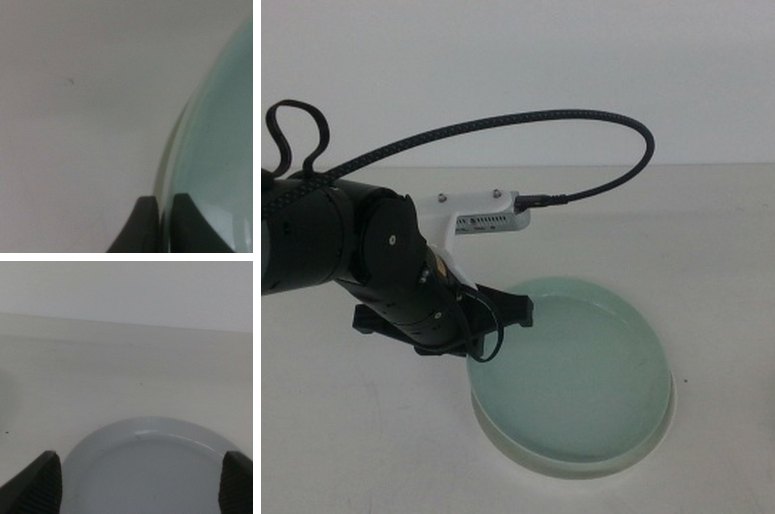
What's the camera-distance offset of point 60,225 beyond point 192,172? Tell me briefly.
Subtracting the depth of point 192,172 from that of point 60,225 gives 2.4 cm.
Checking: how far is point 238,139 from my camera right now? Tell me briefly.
The z-distance from the camera to point 238,139 is 13.2 cm.
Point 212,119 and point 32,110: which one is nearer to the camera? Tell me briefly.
Comparing point 212,119 with point 32,110, the nearer to the camera is point 212,119.
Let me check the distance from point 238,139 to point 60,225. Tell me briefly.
The vector from point 238,139 to point 60,225 has a length of 7.9 cm.
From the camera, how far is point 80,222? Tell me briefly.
Along the camera's viewing axis, point 80,222 is 15.7 cm out.
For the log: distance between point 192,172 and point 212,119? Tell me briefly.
Point 212,119 lies at a distance from point 192,172 of about 2.0 cm.
